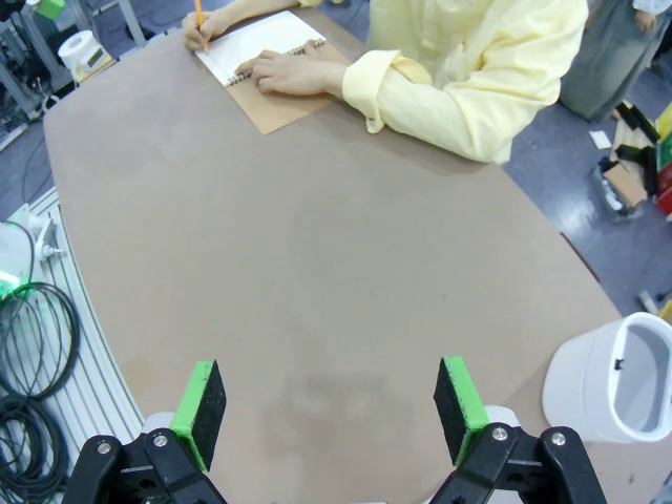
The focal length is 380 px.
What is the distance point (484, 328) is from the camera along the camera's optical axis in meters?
0.440

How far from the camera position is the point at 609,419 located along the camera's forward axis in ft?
0.910

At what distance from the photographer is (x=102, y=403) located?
20.31 inches

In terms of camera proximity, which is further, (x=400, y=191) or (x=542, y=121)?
(x=542, y=121)

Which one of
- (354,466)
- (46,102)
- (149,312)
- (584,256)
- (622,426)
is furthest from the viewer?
(46,102)

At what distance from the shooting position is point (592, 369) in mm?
316

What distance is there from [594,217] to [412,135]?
151.6 centimetres

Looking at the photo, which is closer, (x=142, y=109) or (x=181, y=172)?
(x=181, y=172)

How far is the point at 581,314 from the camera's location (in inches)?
17.60

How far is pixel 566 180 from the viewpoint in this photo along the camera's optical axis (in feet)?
5.301

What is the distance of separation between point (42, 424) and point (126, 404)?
20.7 centimetres

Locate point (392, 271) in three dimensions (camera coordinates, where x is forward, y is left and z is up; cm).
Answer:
(46.5, -6.7, -1.1)

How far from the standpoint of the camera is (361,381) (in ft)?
1.365

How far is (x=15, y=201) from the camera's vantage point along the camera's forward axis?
1491 millimetres

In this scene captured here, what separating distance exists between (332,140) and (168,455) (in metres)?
0.507

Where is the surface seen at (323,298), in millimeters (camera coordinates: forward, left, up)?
(451, 16, -43)

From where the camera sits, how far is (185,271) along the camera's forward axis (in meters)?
0.460

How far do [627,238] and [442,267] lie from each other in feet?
5.520

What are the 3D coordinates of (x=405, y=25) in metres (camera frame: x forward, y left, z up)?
(0.641, -0.135, 0.464)

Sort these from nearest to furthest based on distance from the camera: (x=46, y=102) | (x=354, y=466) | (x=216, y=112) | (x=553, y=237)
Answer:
(x=354, y=466) → (x=553, y=237) → (x=216, y=112) → (x=46, y=102)

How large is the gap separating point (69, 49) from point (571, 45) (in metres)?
1.983

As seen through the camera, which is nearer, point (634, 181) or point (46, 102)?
point (634, 181)

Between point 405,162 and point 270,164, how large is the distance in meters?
0.191
